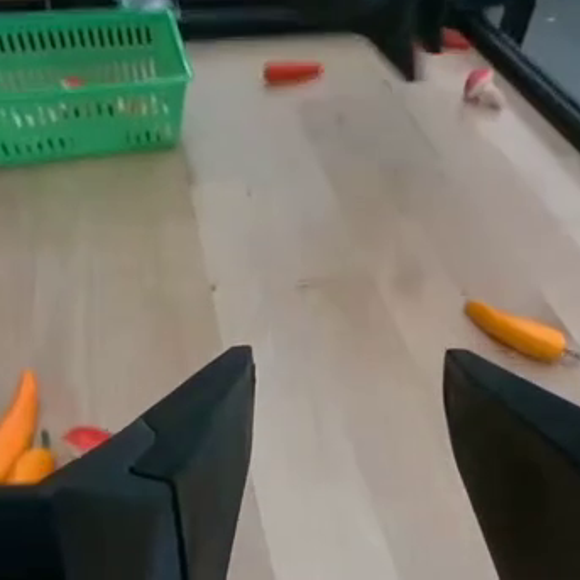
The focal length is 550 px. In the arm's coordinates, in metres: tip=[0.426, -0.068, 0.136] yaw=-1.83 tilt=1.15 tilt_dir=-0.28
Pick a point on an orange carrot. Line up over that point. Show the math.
Orange carrot: pixel (518, 330)
Going straight down, the gripper lands: below the picture
Gap right in the picture ≈ 0.109 m
Gap up in the picture ≈ 0.121 m
Picture right, in the arm's axes = (cos(yaw), sin(yaw)) = (cos(-1.83), sin(-1.83)) = (-0.256, -0.967)
Picture up, in the arm's axes = (-sin(yaw), cos(yaw)) = (0.967, -0.256)
Move = gap right · picture right + gap up · picture up = 0.109 · (-0.256, -0.967) + 0.121 · (0.967, -0.256) = (0.089, -0.136) m
New position = tip + move = (0.426, -0.068) + (0.089, -0.136) = (0.515, -0.204) m
Distance to move = √(0.089² + (-0.136)²) = 0.163 m
Lined up before moving (within 0.02 m)? 0.163 ≥ 0.02, so no
